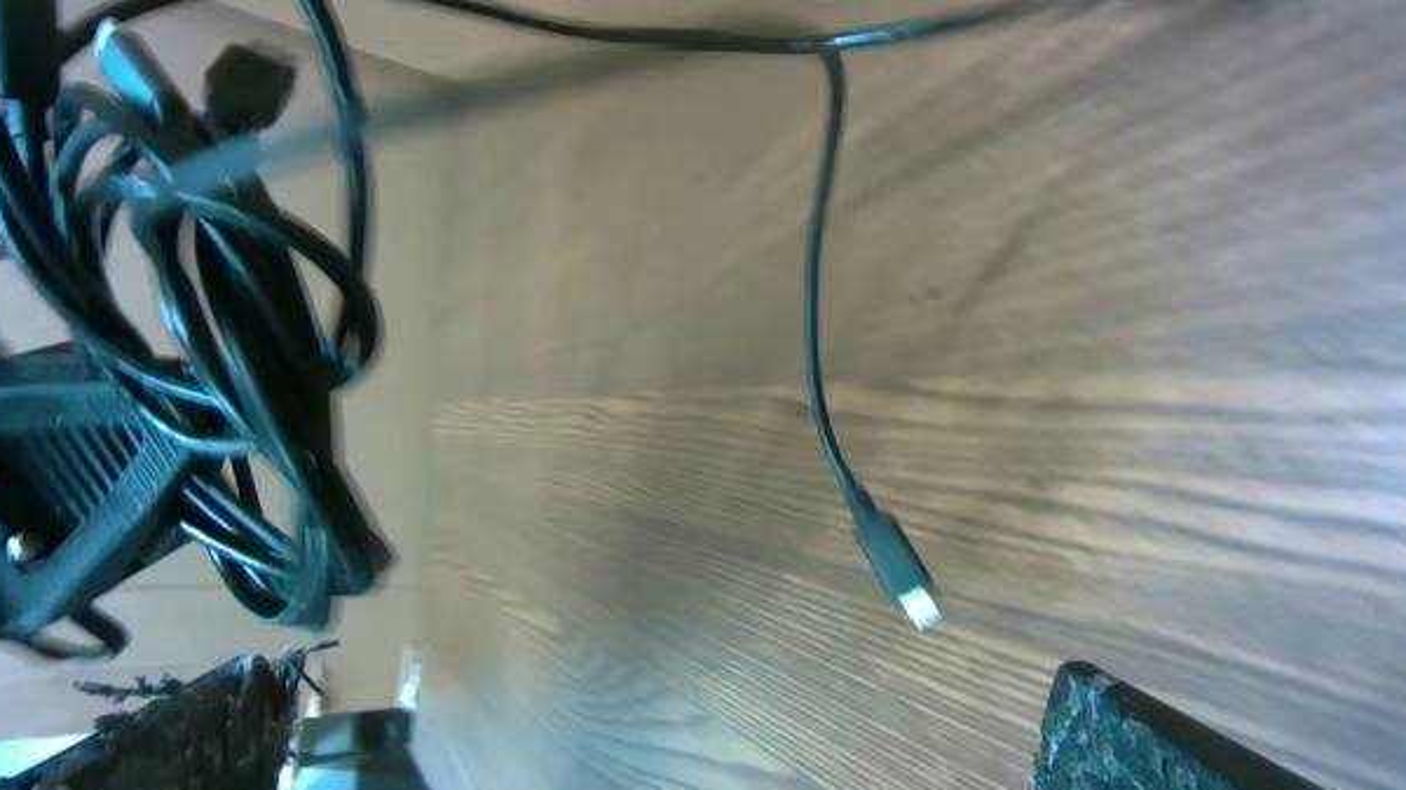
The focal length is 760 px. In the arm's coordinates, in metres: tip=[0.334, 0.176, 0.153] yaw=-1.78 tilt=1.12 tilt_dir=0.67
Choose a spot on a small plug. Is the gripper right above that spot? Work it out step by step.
Small plug: pixel (889, 552)
Where the gripper would land: (1256, 632)
Error right in the picture ≈ -0.115 m
Error up in the picture ≈ 0.020 m
Picture right, in the arm's axes = (cos(yaw), sin(yaw)) = (cos(-1.78), sin(-1.78)) = (-0.208, -0.978)
Picture up, in the arm's axes = (-sin(yaw), cos(yaw)) = (0.978, -0.208)
Move = error right · picture right + error up · picture up = -0.115 · (-0.208, -0.978) + 0.020 · (0.978, -0.208) = (0.043, 0.108) m
New position = tip + move = (0.334, 0.176) + (0.043, 0.108) = (0.377, 0.284) m
Distance to move = √(0.043² + 0.108²) = 0.116 m
Lined up (within 0.02 m)? 0.116 ≥ 0.02, so no
